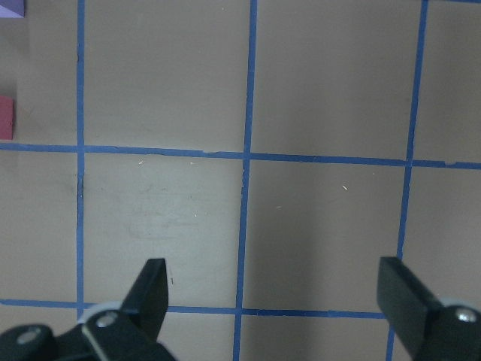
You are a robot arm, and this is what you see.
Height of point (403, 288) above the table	39 cm
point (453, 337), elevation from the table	42 cm
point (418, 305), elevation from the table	40 cm
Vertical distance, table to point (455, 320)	41 cm
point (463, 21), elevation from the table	0 cm
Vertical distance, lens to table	51 cm
